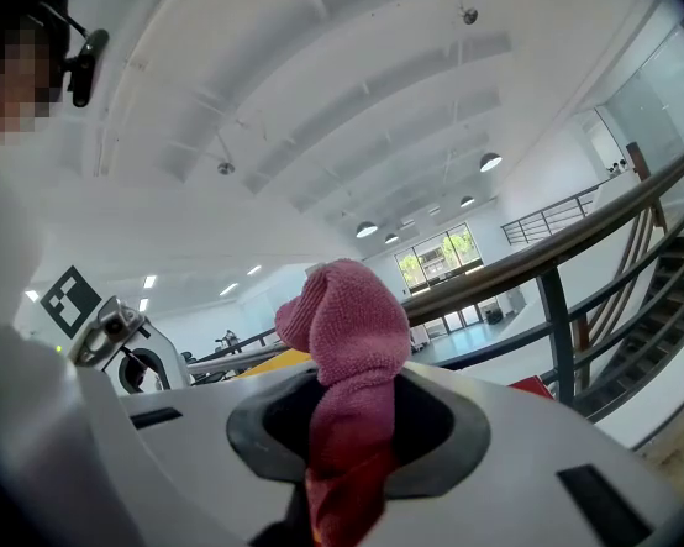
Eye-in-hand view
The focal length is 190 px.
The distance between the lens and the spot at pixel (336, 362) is 6.4 cm.
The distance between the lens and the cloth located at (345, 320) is 6.6 cm.
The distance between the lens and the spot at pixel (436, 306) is 45.5 cm.
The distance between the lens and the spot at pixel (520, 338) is 37.2 cm.
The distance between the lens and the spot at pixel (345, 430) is 6.4 cm.
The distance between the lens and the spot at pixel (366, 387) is 6.3 cm.
